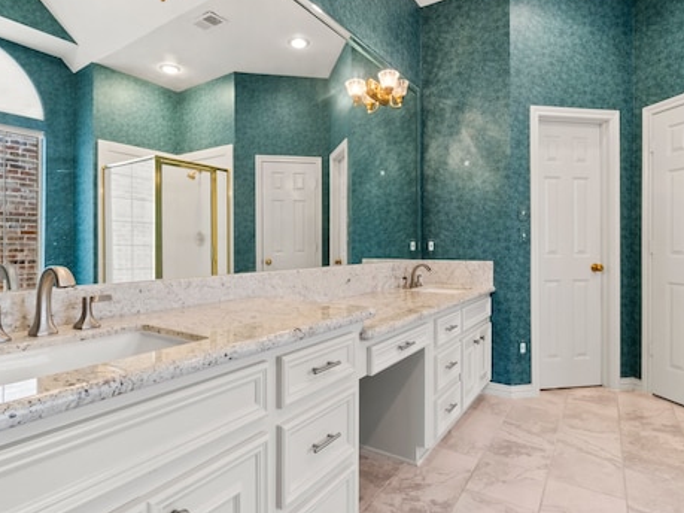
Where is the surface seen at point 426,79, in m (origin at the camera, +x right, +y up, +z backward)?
(0.68, 1.43, -3.48)

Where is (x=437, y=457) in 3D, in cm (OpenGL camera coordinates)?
(50, -104, -229)

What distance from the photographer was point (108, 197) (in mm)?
1382

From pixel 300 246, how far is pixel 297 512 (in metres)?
1.21

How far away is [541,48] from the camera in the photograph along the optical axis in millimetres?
3141

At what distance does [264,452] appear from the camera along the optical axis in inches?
44.8

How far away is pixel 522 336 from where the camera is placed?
126 inches

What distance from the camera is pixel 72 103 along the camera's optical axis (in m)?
1.30

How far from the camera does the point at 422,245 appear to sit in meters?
3.49

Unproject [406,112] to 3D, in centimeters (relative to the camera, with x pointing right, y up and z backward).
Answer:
(48, 109, -326)

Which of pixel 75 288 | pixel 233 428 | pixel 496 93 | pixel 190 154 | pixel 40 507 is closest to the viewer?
pixel 40 507

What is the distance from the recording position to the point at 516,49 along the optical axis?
3.09 meters

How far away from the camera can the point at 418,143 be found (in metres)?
3.44

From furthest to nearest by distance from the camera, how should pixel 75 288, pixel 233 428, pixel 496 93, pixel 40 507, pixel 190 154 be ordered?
pixel 496 93 > pixel 190 154 > pixel 75 288 > pixel 233 428 > pixel 40 507

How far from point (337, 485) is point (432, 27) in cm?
333

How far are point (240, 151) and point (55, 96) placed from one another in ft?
2.33

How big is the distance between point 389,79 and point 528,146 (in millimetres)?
1144

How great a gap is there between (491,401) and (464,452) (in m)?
0.85

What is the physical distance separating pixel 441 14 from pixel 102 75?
9.41 ft

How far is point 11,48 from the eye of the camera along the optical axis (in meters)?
1.16

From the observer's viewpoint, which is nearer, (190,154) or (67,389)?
(67,389)

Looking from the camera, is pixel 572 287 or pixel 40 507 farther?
pixel 572 287
